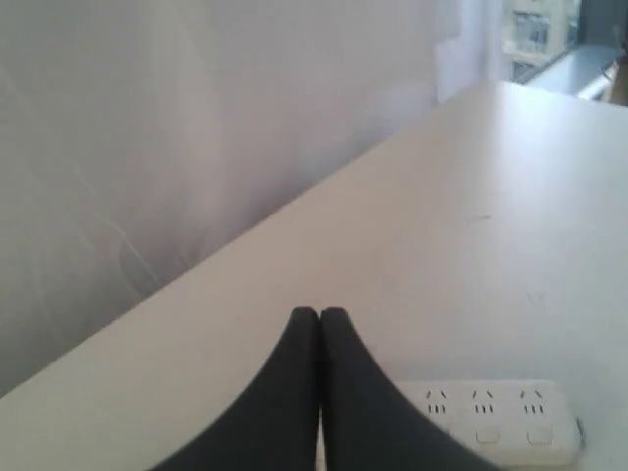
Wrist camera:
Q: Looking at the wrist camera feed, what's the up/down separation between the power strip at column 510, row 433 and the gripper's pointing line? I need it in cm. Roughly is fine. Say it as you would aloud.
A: twenty-five centimetres down
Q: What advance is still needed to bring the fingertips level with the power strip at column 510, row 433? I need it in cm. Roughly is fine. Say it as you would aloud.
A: twenty-two centimetres
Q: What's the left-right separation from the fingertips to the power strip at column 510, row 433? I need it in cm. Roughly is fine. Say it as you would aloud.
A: seventeen centimetres to the right
